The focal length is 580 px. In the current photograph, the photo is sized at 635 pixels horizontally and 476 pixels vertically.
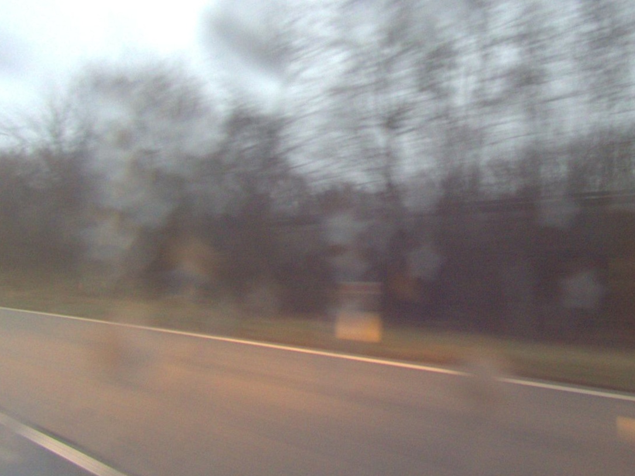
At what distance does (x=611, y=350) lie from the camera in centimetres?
993

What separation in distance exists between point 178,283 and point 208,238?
2802 millimetres

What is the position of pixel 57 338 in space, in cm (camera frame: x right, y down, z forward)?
(-466, 177, 1117)

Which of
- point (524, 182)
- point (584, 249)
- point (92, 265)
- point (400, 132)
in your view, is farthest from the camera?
point (92, 265)

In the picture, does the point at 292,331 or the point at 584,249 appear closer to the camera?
the point at 292,331

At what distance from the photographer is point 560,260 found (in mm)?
11977

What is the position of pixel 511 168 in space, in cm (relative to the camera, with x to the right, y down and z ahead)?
(438, -152, 1280)

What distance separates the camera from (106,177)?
25.1 meters

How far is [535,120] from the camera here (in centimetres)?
1258

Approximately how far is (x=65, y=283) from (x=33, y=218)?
26.4 feet

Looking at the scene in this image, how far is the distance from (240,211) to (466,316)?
27.4 ft

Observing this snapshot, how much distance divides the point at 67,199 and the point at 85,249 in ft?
16.1

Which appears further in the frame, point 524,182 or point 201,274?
point 201,274

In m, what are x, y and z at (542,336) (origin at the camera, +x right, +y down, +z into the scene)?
(4.58, 1.96, 11.41)

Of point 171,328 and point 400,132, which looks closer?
point 171,328

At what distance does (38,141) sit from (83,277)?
10.7 metres

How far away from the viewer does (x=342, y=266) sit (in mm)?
15983

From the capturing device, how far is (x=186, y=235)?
2095cm

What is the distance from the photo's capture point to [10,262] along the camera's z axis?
32.4 metres

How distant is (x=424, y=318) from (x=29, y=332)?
8968 millimetres

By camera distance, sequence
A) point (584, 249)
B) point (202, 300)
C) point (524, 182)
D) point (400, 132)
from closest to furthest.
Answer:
point (584, 249)
point (524, 182)
point (400, 132)
point (202, 300)

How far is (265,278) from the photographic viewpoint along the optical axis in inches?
691

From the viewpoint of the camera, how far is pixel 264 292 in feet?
60.5
